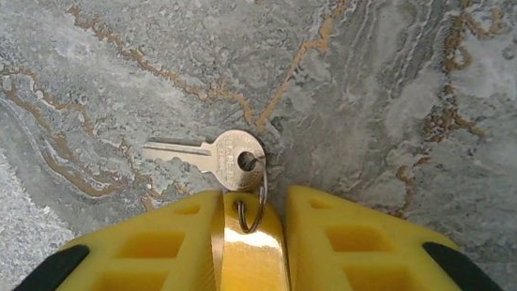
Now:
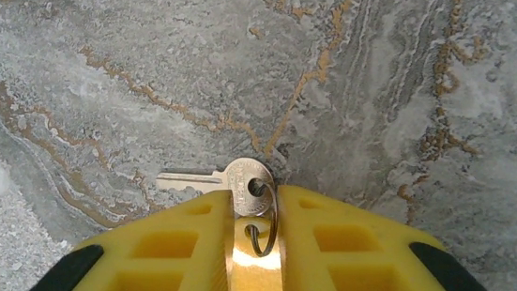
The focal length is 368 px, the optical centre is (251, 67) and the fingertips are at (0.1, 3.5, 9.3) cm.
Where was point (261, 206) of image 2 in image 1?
[251, 181]
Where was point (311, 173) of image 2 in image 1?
[305, 149]
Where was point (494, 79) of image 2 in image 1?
[512, 56]
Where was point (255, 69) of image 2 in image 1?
[252, 36]
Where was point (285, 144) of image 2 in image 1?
[280, 117]
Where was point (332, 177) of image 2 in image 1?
[327, 155]
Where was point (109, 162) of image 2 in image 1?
[95, 129]
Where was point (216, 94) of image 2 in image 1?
[209, 61]
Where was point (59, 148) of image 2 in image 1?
[44, 112]
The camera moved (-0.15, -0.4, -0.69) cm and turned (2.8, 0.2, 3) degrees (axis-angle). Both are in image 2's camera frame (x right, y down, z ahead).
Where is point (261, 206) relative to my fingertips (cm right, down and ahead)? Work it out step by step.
Same point in image 1: (251, 181)
Lens distortion: small
Corrected for the turn = (251, 181) rotated by (-2.8, -0.2, -3) degrees = (256, 201)
Shift in x = 256 − 261 = -5 px, too small to triangulate
Depth by eye ≈ 10.4 cm
Right of the camera = (x − centre x) × depth / focal length = (261 − 251) × 10.4 / 368 = 0.3 cm
Down from the camera = (y − centre y) × depth / focal length = (206 − 67) × 10.4 / 368 = 3.9 cm
Offset = (right, down, depth) − fingertips = (0.3, 3.9, 10.4) − (0.1, 3.5, 9.3) = (0.2, 0.4, 1.1) cm
Between the fingers? maybe
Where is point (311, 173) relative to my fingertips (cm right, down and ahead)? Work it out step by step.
Same point in image 1: (305, 149)
Lens distortion: small
Corrected for the turn = (305, 149) rotated by (-2.8, -0.2, -3) degrees = (309, 165)
Shift in y = 165 − 173 = -8 px, too small to triangulate
Depth by eye ≈ 9.9 cm
Right of the camera = (x − centre x) × depth / focal length = (311 − 251) × 9.9 / 368 = 1.6 cm
Down from the camera = (y − centre y) × depth / focal length = (173 − 67) × 9.9 / 368 = 2.9 cm
Offset = (right, down, depth) − fingertips = (1.6, 2.9, 9.9) − (0.1, 3.5, 9.3) = (1.5, -0.6, 0.6) cm
Between the fingers? maybe
